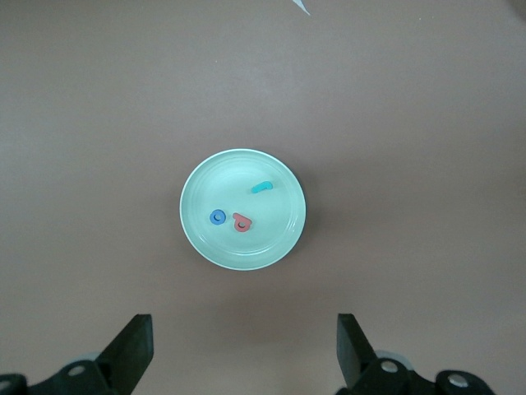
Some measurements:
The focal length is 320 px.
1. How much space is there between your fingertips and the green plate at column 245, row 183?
roughly 35.9cm
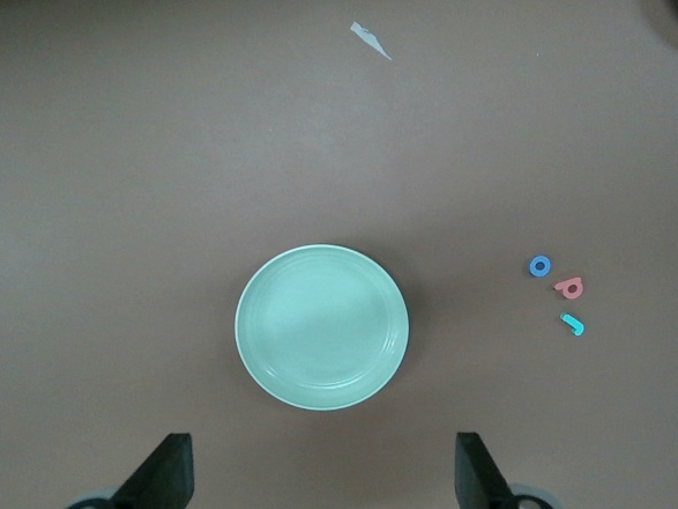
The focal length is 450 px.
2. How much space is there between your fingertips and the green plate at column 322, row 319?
roughly 36.8cm
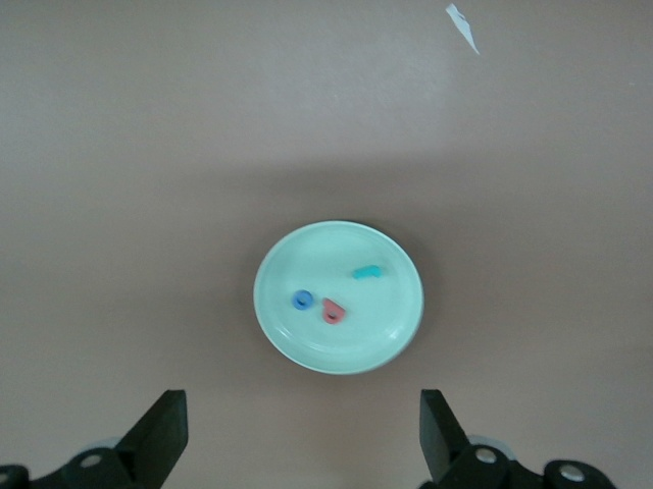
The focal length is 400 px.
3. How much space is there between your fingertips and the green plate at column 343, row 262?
roughly 31.4cm
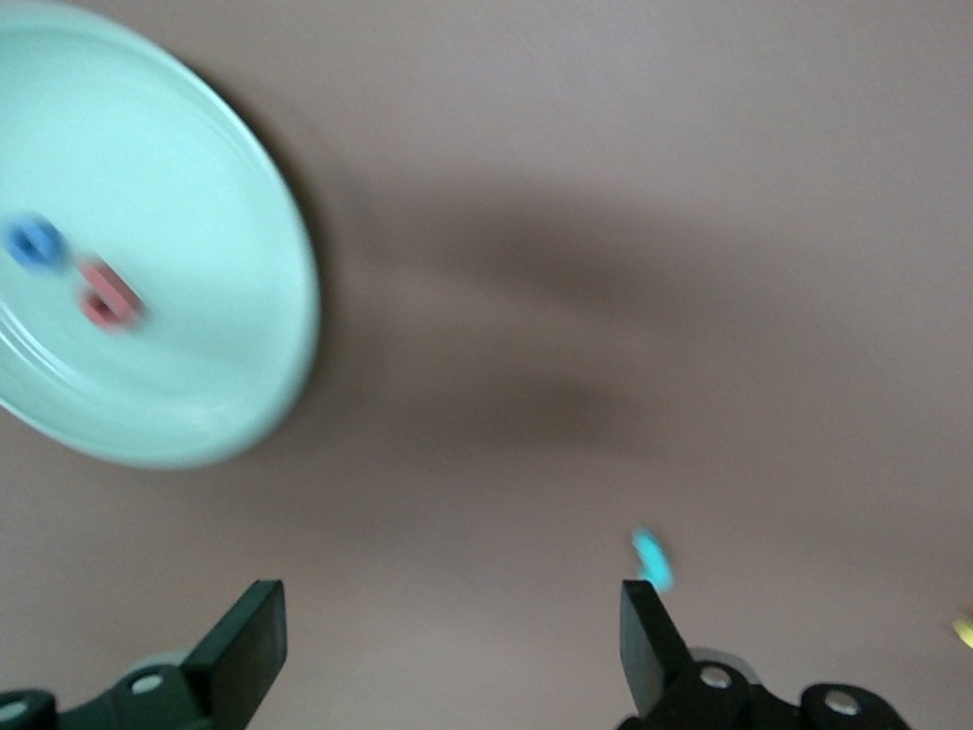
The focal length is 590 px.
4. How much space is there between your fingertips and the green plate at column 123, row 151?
roughly 24.1cm
